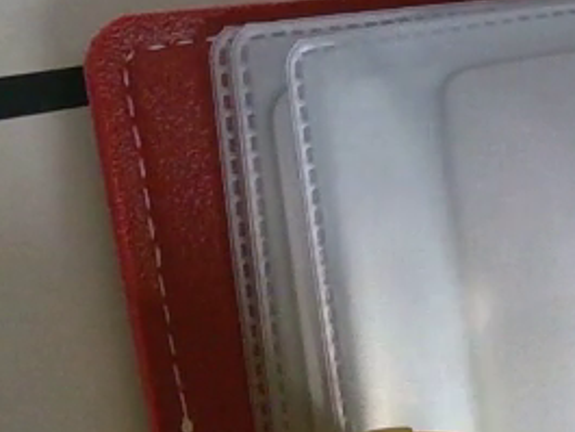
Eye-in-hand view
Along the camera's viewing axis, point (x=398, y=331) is 89 millimeters out.
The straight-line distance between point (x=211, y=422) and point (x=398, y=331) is 21 millimeters.
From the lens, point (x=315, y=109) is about 82 millimeters away.
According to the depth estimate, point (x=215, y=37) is 86 millimeters from the camera.
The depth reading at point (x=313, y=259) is 85 millimeters.
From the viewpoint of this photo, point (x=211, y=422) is 91 millimeters away.
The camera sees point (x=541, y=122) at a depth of 89 millimeters.
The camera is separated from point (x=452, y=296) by 90 millimeters.
